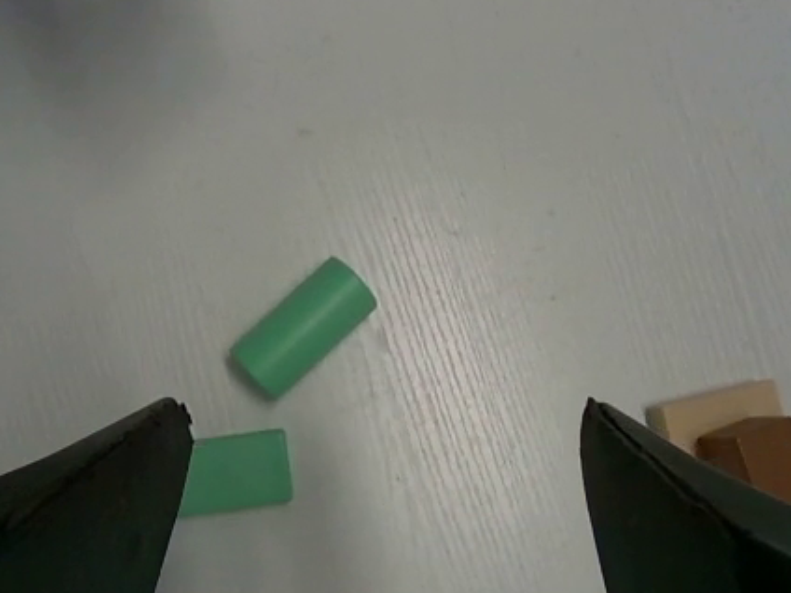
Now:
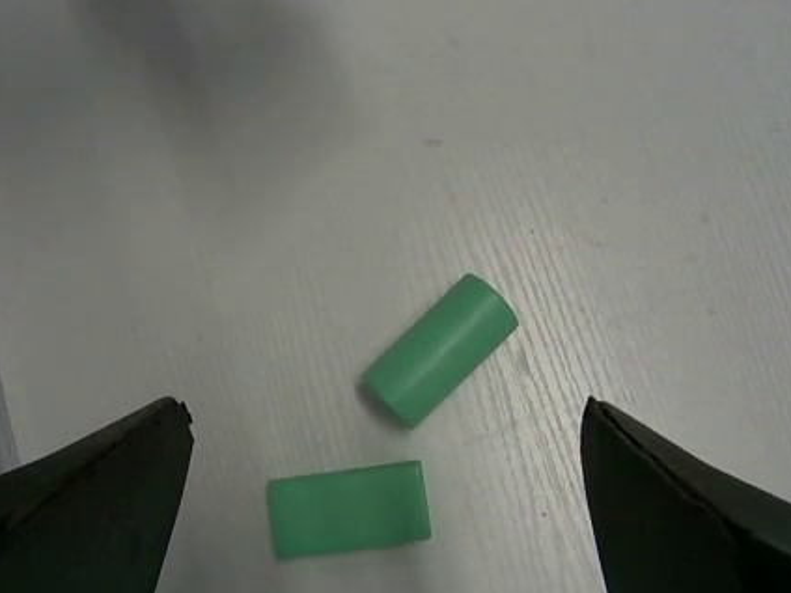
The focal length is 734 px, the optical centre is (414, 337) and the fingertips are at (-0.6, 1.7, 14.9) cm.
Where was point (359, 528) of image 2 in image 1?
[226, 491]
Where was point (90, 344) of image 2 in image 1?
out of view
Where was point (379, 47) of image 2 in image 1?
[256, 36]
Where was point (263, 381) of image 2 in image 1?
[135, 354]
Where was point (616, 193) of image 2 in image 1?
[473, 187]
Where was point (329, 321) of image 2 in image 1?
[200, 298]
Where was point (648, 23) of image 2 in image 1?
[508, 32]
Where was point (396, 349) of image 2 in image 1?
[263, 326]
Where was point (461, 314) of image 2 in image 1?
[325, 294]
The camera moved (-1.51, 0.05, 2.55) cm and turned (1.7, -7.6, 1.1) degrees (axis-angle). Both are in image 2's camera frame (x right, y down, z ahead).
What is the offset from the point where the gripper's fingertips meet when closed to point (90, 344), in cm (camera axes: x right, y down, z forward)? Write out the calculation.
Same point in image 1: out of view, so can't triangulate
Depth ~ 30.2 cm
Right of the camera ~ -13.5 cm
Down from the camera ~ 0.3 cm
From the fingertips = (right, down, depth) - fingertips = (-13.5, 0.3, 30.2) - (-0.6, 1.7, 14.9) = (-12.9, -1.4, 15.3) cm
Would closing now pinch that exact spot? no
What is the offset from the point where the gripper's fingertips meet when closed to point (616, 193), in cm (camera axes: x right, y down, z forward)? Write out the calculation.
Same point in image 1: (473, 187)
Lens distortion: small
Without the rotation = (473, 187) rotated by (-1.7, 7.6, -1.1) degrees = (569, 205)
Shift in x = 569 - 616 = -47 px
Pixels from centre = 569 - 414 = 155 px
Depth = (focal length * move right - pixels from centre * move ahead) / shift = (734 * (-1.51) - 155 * 2.55) / (-47) = (-1108.34 - 395.25) / (-47) = -1503.59 / (-47) = 32.0 cm
Right of the camera = (x - centre x) * depth / focal length = (616 - 414) * 32.0 / 734 = 8.8 cm
Down from the camera = (y - centre y) * depth / focal length = (193 - 337) * 32.0 / 734 = -6.3 cm
From the fingertips = (right, down, depth) - fingertips = (8.8, -6.3, 32.0) - (-0.6, 1.7, 14.9) = (9.4, -8.0, 17.1) cm
Would closing now pinch that exact spot? no
